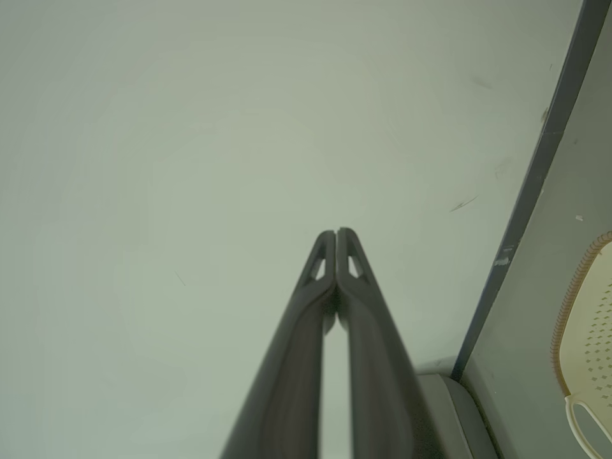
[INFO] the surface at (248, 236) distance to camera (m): 0.493
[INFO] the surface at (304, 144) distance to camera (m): 0.450
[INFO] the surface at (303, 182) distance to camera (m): 0.472
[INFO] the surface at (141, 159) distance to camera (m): 0.435
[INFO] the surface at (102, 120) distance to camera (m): 0.411
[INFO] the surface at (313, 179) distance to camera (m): 0.472
